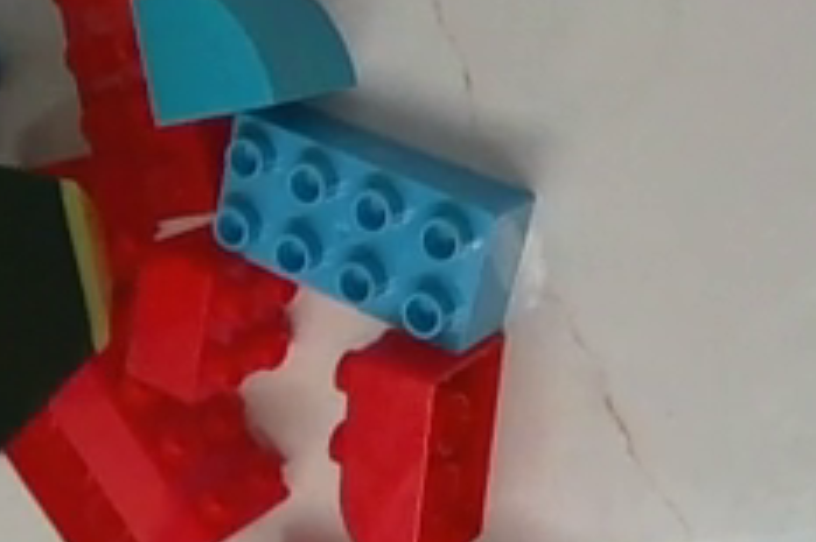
- To reach the small light-blue curved plastic brick at (x=236, y=40) in this image, which way should the blue brick at (x=351, y=215) go vertically?
- up
- In this wrist photo, which way must the small light-blue curved plastic brick at (x=236, y=40) be shifted sideways to sit at the horizontal centre?
- right
- Does the width of the blue brick at (x=351, y=215) exceed 0.016 m? Write 1 for yes and 0 for no.
- 1
